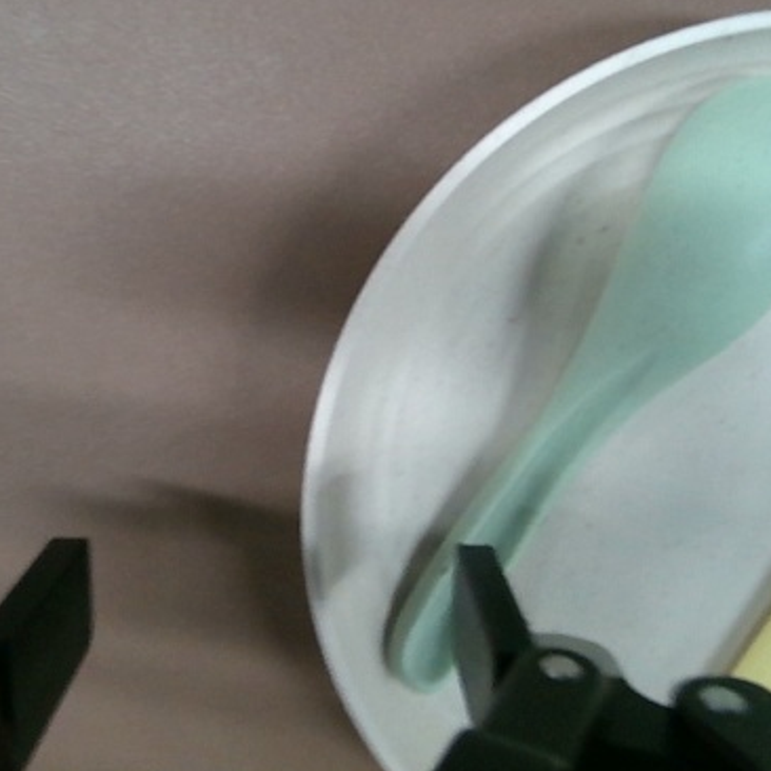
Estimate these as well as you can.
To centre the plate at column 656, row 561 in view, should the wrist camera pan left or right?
Right.
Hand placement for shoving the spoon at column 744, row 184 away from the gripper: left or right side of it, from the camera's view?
Left.
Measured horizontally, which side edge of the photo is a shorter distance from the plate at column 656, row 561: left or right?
Right.
